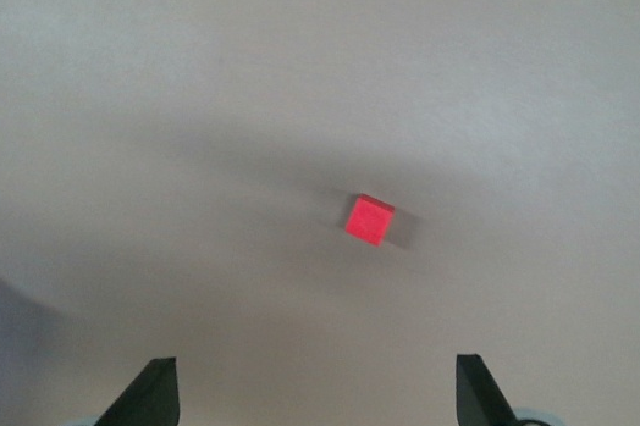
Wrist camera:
(1) Give the lateral move that would center the gripper on the red cube. Roughly is fine.
Solution: right 35 mm
(2) For the red cube, give the up-or-down offset from the gripper's boresight in the wrist image. Roughly is fine.
Solution: up 6 mm
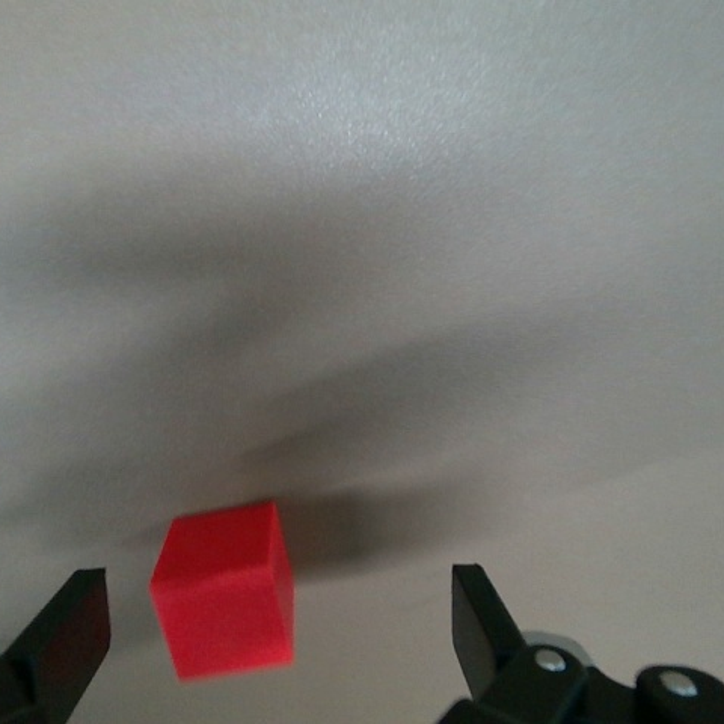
(3) Give the lateral move that would center the gripper on the red cube. Roughly is fine.
Solution: left 16 mm
(4) For the red cube, give the up-or-down offset from the gripper's boresight in the wrist image. Roughly is fine.
Solution: down 4 mm
